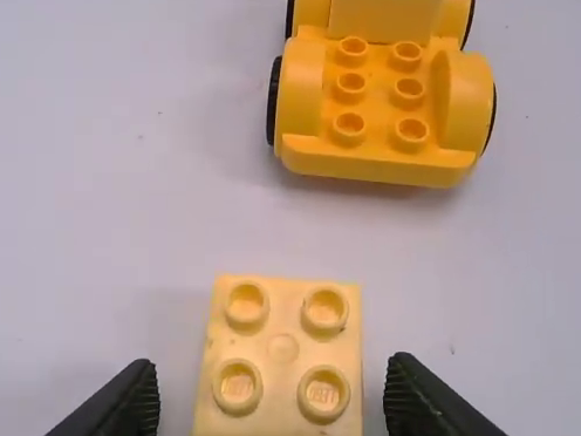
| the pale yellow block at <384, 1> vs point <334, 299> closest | point <334, 299> |
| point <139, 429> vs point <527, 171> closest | point <139, 429> |
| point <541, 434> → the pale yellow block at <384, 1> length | 119 mm |
